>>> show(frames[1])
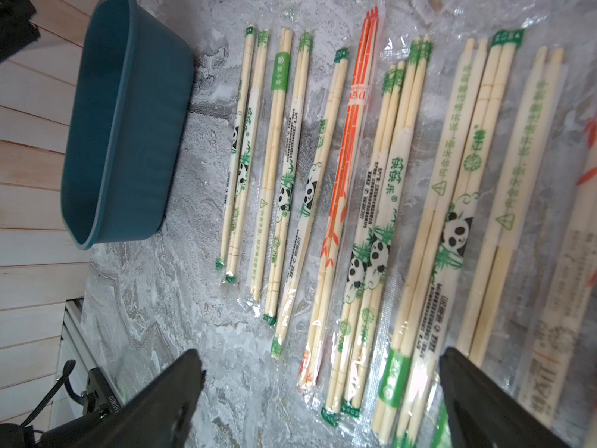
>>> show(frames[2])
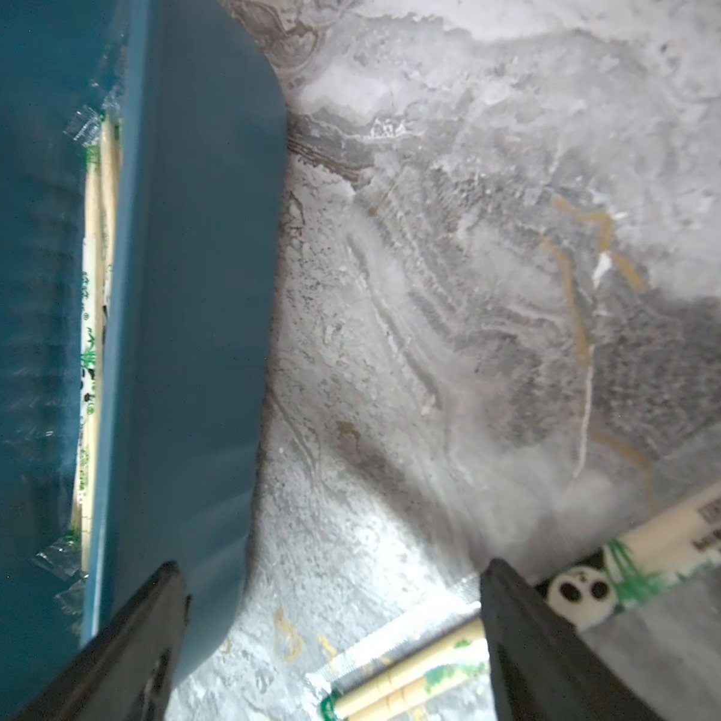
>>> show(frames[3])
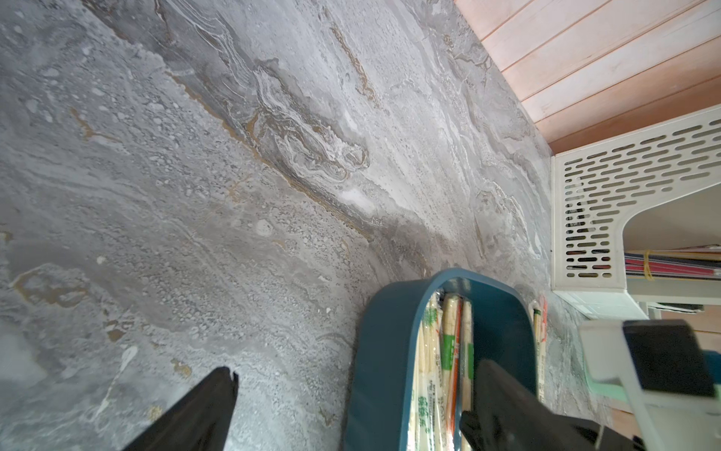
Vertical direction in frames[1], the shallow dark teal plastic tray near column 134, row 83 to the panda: down.
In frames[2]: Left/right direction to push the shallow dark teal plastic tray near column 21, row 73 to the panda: right.
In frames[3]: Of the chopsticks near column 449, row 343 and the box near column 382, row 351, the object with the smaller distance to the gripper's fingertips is the box.
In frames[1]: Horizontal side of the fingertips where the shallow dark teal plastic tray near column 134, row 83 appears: left
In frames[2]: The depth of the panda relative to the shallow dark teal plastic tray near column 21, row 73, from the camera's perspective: closer.
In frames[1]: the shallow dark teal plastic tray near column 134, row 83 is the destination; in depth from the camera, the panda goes farther
